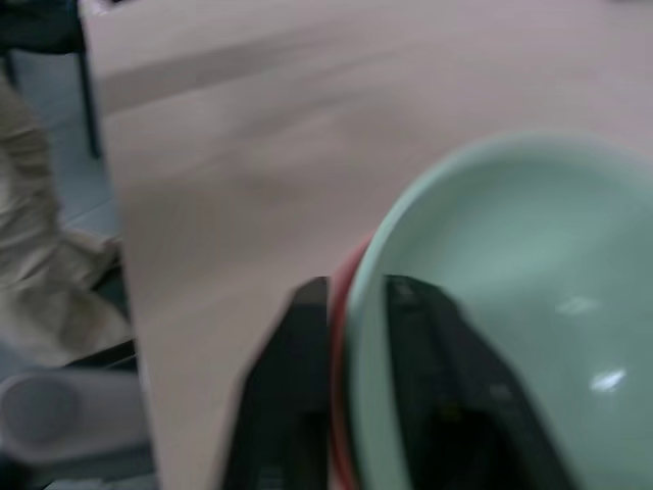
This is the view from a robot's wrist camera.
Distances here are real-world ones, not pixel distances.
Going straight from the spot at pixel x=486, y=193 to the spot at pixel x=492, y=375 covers 6.1 cm.
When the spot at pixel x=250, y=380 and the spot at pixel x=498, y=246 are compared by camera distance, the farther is the spot at pixel x=498, y=246.
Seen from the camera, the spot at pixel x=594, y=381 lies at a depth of 13.0 cm.
